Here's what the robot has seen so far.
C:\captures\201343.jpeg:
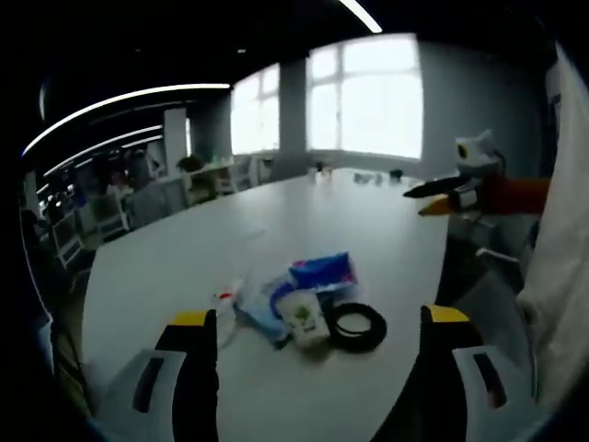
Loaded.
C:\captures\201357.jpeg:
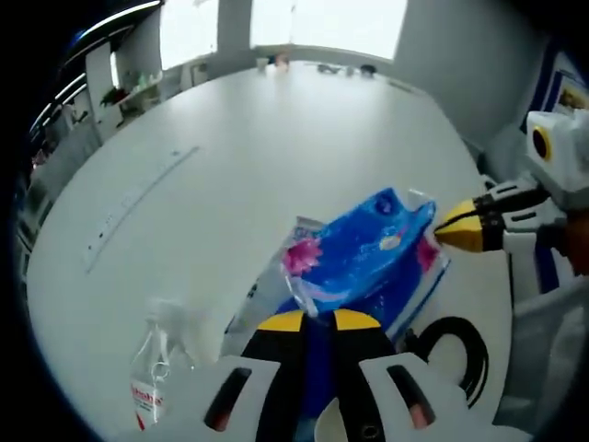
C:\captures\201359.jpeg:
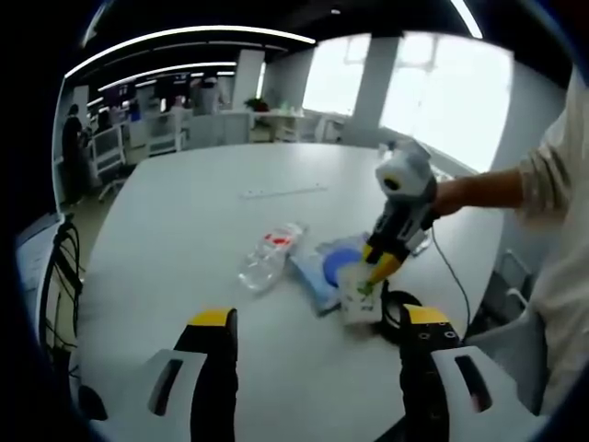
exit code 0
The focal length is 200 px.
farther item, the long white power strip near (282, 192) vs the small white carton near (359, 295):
the long white power strip
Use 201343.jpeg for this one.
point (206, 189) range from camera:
421 cm
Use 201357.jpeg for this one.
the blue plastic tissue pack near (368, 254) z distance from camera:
14 cm
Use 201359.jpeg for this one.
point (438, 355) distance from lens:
6 cm
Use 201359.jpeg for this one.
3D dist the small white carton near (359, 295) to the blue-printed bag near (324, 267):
11 cm
